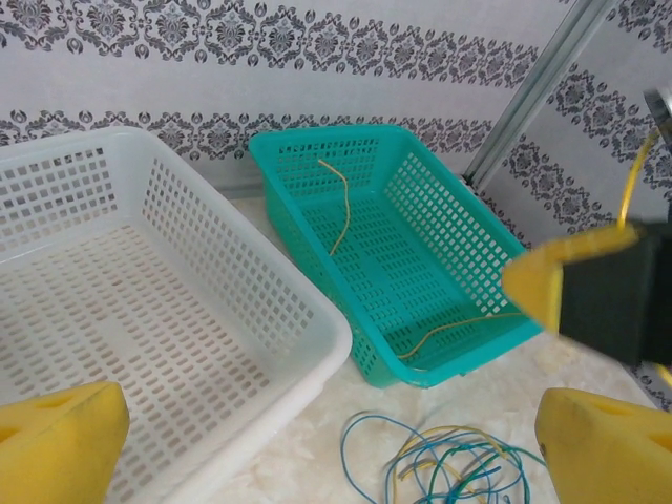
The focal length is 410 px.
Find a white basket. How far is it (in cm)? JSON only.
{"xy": [231, 263], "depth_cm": 41.4}
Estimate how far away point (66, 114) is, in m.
0.436
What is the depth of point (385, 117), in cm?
63.1
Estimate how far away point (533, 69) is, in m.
0.674
